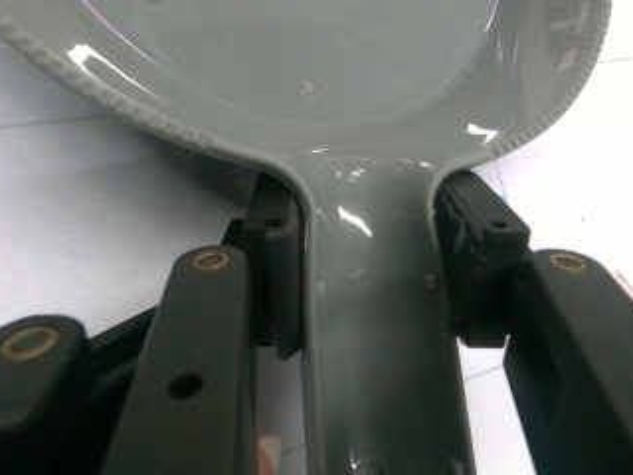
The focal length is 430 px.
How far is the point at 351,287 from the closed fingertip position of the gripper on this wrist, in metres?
0.02

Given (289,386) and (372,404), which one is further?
(289,386)

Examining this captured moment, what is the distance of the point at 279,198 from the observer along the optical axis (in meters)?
0.09

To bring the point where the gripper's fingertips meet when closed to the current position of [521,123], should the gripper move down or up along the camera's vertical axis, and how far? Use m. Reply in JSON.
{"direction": "up", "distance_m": 0.026}

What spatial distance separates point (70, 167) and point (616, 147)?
177 millimetres

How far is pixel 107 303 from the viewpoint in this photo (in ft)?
0.34

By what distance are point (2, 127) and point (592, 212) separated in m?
0.18

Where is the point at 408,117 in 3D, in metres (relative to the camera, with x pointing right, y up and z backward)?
(0.026, 0.034, -0.122)

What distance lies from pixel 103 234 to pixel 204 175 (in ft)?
0.09

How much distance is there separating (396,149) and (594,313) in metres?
0.06

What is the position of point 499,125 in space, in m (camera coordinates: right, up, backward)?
(0.049, 0.030, -0.112)

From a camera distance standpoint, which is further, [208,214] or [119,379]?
[208,214]

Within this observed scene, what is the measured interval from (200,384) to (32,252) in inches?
2.78

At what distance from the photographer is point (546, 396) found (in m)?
0.07

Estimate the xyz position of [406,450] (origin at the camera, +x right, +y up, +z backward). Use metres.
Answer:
(0.017, -0.039, -0.078)

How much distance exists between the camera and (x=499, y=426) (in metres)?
0.12

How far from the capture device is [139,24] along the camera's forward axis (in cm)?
10.6

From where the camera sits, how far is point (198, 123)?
0.09m

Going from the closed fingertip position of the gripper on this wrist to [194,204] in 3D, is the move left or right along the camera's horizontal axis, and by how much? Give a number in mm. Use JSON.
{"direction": "left", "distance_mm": 41}

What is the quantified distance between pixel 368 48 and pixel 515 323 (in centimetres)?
8.8

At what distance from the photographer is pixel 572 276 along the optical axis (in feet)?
0.24

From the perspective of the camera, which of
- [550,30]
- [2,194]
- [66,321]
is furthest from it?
[550,30]

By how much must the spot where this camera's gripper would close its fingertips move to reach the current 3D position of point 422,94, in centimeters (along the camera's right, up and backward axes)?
(2.2, 3.9, -2.1)

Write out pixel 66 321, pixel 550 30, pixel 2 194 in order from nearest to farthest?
pixel 66 321 < pixel 2 194 < pixel 550 30

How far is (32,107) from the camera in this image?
10.6 centimetres

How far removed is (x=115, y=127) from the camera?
0.363ft

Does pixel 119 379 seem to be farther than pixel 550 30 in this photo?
No
